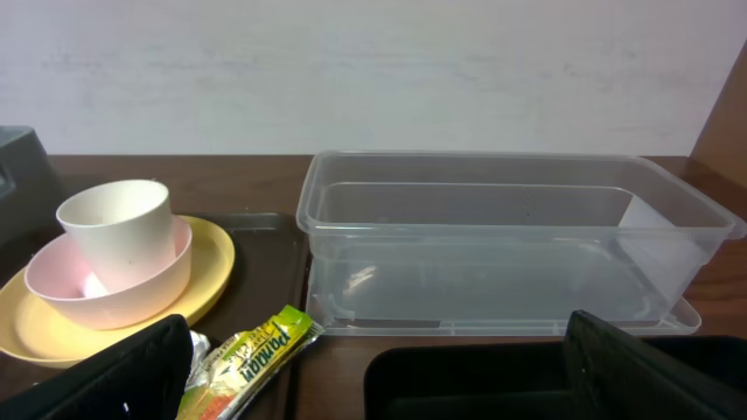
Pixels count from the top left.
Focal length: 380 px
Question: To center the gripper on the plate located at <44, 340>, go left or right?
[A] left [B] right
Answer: A

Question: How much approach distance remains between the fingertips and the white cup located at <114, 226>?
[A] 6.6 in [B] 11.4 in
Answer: A

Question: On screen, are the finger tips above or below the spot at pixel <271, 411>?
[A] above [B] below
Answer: A

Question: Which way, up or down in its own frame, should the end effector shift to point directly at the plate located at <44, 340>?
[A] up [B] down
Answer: B

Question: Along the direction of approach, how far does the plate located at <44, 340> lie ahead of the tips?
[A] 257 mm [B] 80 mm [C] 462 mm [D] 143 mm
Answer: D

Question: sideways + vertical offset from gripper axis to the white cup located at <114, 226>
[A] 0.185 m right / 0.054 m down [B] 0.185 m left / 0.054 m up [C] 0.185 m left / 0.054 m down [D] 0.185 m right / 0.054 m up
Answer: C

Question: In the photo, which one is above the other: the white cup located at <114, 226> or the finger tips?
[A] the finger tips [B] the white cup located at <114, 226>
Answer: B

